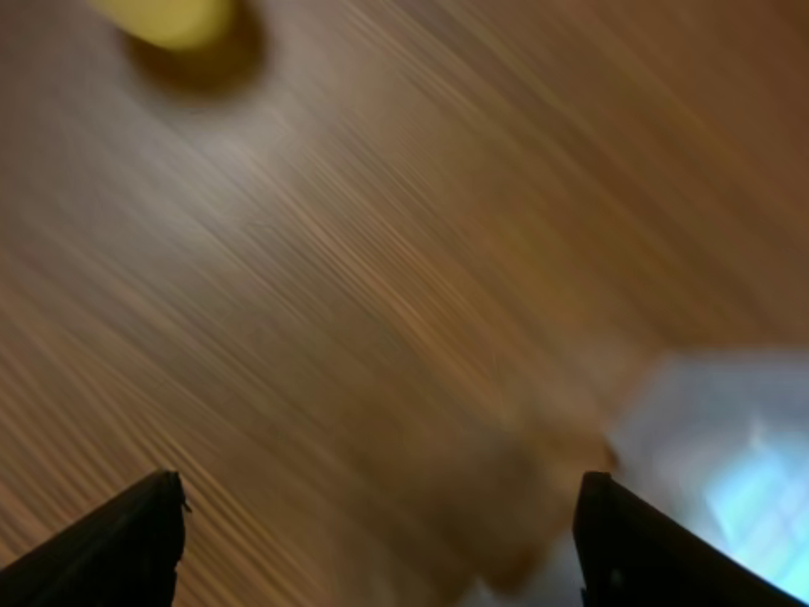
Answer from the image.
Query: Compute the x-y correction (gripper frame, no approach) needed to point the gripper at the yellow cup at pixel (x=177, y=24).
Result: left by 3.8 in, up by 3.1 in
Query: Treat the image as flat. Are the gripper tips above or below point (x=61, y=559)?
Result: above
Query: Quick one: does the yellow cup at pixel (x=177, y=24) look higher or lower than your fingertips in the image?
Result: higher
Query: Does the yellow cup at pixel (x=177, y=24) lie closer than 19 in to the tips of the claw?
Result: yes
